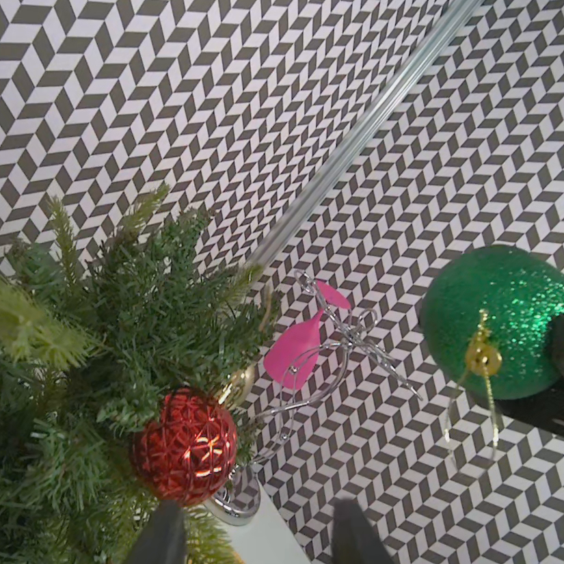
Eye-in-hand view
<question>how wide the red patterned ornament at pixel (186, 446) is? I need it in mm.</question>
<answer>Approx. 46 millimeters.</answer>
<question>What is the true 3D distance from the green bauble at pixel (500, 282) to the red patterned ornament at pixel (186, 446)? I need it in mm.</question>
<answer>Approx. 151 millimeters.</answer>
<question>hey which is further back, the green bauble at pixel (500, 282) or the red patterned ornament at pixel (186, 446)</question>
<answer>The red patterned ornament.</answer>
